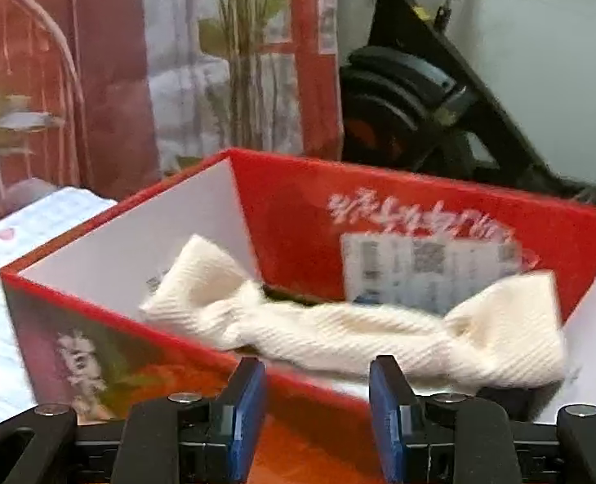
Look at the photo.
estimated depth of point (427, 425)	0.094 metres.
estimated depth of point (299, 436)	0.225 metres.
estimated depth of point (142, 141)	0.841 metres.
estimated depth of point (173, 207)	0.414 metres.
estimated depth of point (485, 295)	0.353 metres.
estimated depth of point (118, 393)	0.274 metres.
